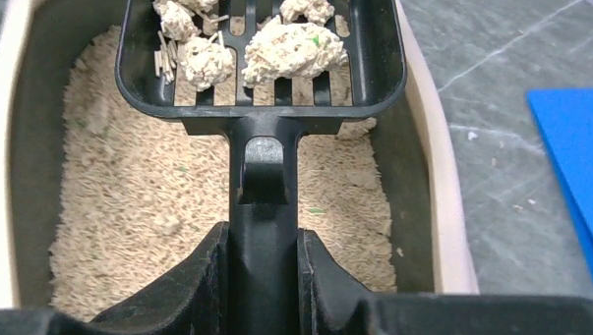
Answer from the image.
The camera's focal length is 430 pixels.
which farther the surface at (453, 274) vs the surface at (528, 72)	The surface at (528, 72).
distance camera to the surface at (126, 187)	291 millimetres.
depth to the surface at (561, 146)	397 millimetres.
depth to the surface at (147, 229)	285 millimetres.
farther from camera (the surface at (168, 93) vs the surface at (360, 129))	The surface at (360, 129).
real distance the surface at (528, 72) to the surface at (453, 274)	291 millimetres.
